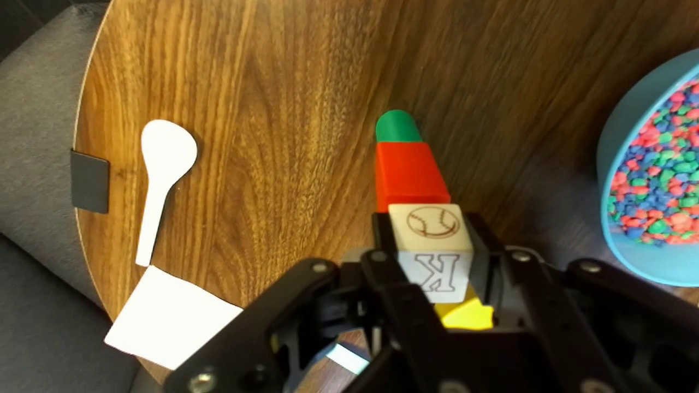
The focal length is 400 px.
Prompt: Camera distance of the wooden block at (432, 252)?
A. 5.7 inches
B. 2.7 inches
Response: A

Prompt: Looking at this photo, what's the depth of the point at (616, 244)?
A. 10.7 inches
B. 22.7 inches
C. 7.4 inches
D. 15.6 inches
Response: A

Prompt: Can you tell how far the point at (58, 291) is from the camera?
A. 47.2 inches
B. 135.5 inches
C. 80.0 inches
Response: A

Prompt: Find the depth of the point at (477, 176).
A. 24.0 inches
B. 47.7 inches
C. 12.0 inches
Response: C

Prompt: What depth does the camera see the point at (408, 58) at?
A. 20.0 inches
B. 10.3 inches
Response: B

